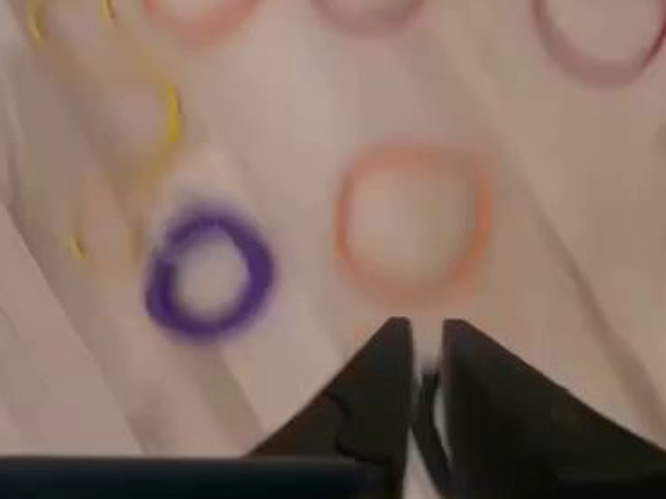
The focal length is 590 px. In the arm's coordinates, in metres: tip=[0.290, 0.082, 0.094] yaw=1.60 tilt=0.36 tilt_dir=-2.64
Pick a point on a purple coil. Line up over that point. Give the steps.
Purple coil: at (207, 270)
Where the gripper would land: (457, 278)
Offset right in the picture ≈ -0.097 m
Offset up in the picture ≈ 0.002 m
Picture right, in the arm's axes = (cos(yaw), sin(yaw)) = (cos(1.60), sin(1.60)) = (-0.029, 1.000)
Picture up, in the arm's axes = (-sin(yaw), cos(yaw)) = (-1.000, -0.029)
Move = offset right * picture right + offset up * picture up = -0.097 * (-0.029, 1.000) + 0.002 * (-1.000, -0.029) = (0.001, -0.097) m
New position = tip + move = (0.290, 0.082) + (0.001, -0.097) = (0.291, -0.015) m
Distance to move = sqrt(0.001^2 + (-0.097)^2) = 0.097 m
Lined up to begin with (within 0.02 m)? 0.097 >= 0.02, so no
